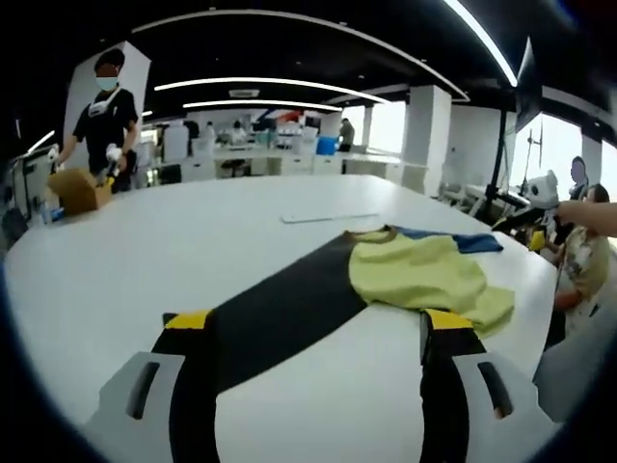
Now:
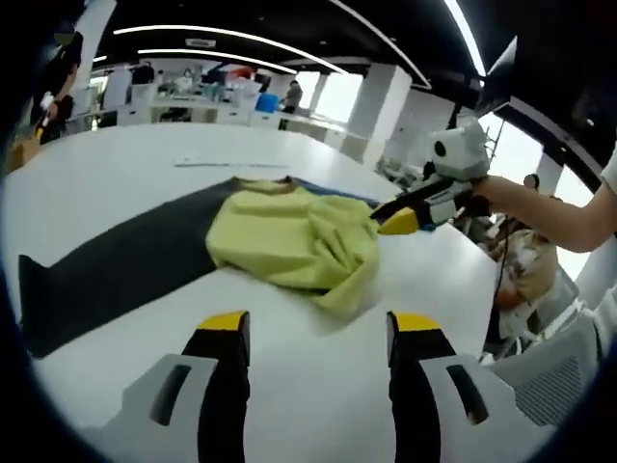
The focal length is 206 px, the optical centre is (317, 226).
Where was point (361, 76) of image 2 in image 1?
[403, 103]
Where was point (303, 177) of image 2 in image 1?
[395, 222]
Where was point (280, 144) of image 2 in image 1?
[361, 191]
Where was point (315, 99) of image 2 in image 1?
[366, 134]
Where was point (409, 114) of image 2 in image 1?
[457, 132]
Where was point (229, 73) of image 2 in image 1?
[278, 119]
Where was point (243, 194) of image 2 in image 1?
[361, 246]
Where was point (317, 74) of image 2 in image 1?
[362, 108]
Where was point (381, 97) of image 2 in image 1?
[428, 121]
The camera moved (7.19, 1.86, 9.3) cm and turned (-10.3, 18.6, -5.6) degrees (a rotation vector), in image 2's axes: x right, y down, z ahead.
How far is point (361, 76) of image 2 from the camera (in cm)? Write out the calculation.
Same point in image 1: (403, 103)
Lens distortion: too large to triangulate
Estimated depth ~ 434.4 cm
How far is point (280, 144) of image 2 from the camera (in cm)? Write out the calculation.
Same point in image 1: (361, 191)
Lens distortion: too large to triangulate
Estimated depth ~ 72.8 cm
